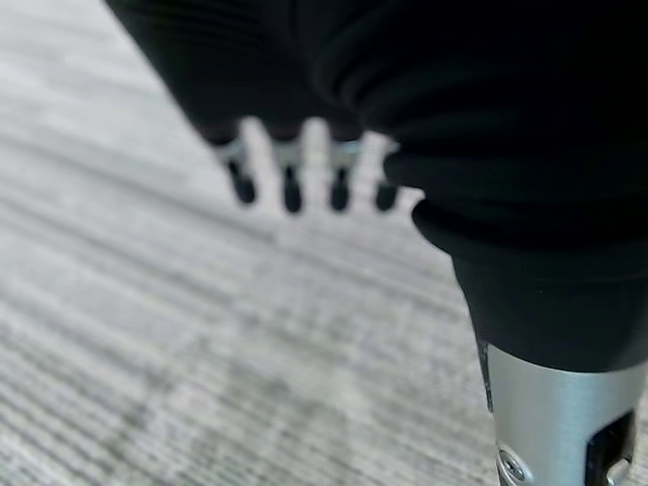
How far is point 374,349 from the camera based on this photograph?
0.249 meters

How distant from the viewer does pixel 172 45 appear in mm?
79

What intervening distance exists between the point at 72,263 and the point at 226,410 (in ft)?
0.681

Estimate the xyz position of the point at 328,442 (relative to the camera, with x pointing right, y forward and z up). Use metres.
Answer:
(-0.002, 0.207, -0.118)

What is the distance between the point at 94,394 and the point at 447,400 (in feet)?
0.811

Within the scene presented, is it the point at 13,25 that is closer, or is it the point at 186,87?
the point at 186,87

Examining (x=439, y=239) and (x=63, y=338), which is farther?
(x=63, y=338)

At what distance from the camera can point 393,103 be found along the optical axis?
2.53 inches

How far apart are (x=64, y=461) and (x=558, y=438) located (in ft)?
0.863

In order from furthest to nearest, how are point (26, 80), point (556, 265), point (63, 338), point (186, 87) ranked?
point (26, 80), point (63, 338), point (186, 87), point (556, 265)

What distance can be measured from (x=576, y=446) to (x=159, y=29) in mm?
147

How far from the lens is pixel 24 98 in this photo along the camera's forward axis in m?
0.485

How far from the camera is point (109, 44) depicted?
0.629 meters

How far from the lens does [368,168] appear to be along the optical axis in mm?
402

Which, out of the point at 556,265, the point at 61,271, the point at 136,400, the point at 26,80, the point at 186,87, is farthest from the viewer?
the point at 26,80

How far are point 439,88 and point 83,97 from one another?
62.9cm

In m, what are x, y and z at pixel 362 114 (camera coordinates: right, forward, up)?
(0.007, 0.074, 0.034)

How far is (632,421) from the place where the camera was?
0.263ft

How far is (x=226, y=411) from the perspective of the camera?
0.217 meters

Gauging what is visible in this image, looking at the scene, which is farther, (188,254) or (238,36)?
(188,254)

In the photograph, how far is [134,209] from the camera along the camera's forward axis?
34.1 centimetres

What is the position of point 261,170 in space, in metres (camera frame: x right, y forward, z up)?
(-0.086, 0.395, 0.113)

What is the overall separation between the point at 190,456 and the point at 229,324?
92 mm
